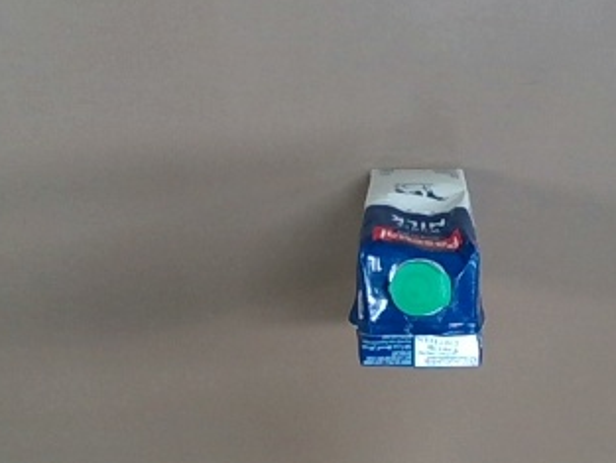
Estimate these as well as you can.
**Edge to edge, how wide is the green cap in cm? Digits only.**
3.4

